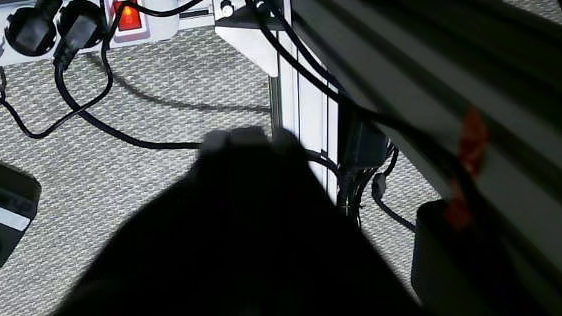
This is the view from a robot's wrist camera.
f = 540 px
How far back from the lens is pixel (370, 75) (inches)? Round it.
13 in.
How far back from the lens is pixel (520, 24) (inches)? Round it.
10 in.
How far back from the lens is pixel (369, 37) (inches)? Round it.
12 in.
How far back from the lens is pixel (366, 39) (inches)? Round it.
13 in.
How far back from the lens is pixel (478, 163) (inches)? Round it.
9 in.
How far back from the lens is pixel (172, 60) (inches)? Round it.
23 in.
